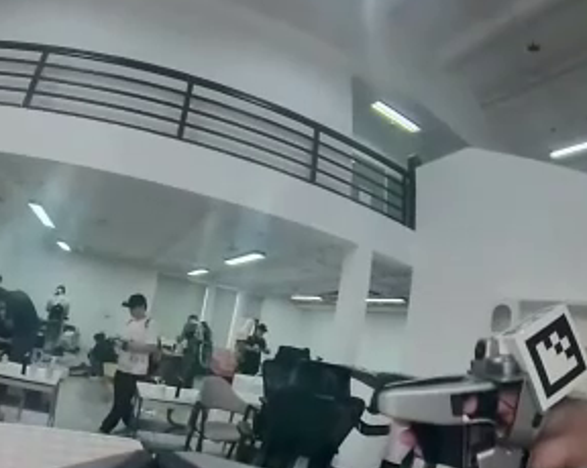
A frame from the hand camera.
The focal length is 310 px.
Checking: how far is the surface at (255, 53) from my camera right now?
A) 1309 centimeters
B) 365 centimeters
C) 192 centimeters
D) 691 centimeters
B) 365 centimeters

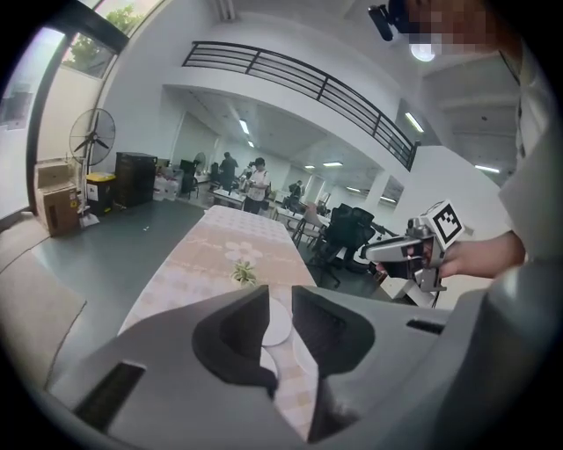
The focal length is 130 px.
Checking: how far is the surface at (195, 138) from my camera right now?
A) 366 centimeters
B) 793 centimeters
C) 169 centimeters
A) 366 centimeters

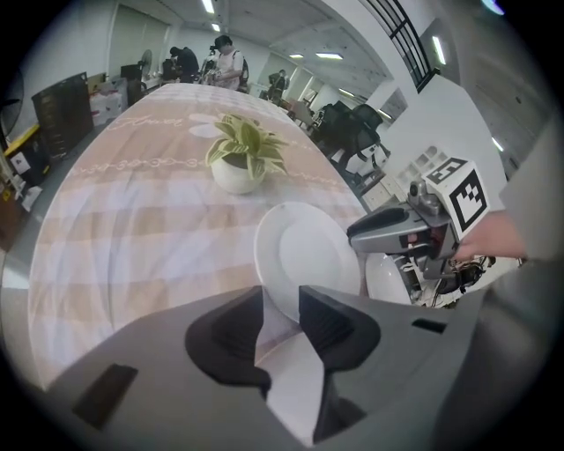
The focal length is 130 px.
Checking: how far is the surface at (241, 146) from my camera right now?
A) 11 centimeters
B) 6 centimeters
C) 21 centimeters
A) 11 centimeters

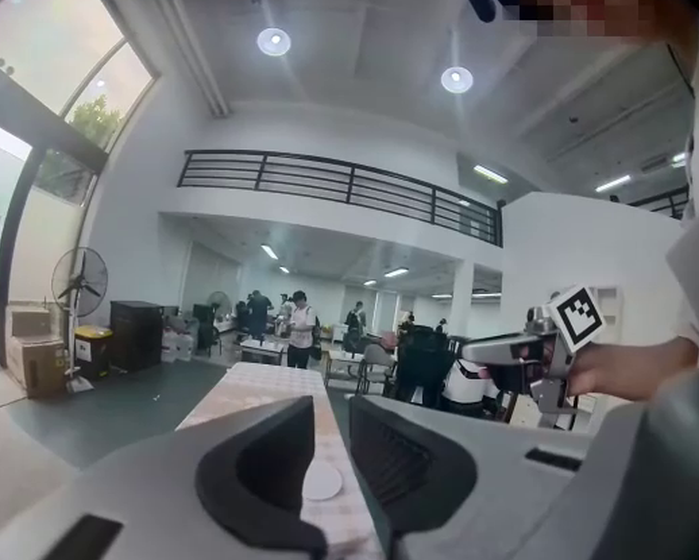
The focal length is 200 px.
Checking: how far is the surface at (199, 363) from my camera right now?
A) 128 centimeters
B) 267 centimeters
B) 267 centimeters

